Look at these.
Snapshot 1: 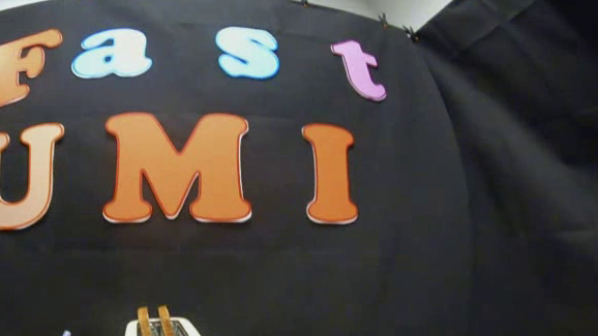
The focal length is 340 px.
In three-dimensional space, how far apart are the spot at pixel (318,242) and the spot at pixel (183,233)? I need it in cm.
32.6 centimeters.
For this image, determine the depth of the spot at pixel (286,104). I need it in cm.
90.6 centimeters.
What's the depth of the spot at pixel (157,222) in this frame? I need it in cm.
67.6 centimeters.
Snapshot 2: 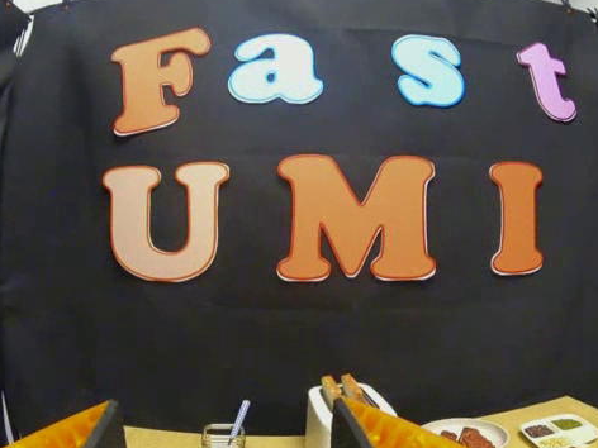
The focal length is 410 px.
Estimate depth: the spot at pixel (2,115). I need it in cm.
86.1 centimeters.
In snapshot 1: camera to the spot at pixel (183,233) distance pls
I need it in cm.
69.0 centimeters.
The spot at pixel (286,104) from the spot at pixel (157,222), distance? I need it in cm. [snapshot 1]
48.8 centimeters.
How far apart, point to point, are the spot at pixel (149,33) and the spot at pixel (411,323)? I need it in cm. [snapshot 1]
119.6 centimeters.
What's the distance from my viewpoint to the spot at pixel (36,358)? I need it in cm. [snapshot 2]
77.3 centimeters.
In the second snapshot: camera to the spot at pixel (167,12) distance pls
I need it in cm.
95.3 centimeters.
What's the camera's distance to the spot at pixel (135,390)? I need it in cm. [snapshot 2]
80.1 centimeters.
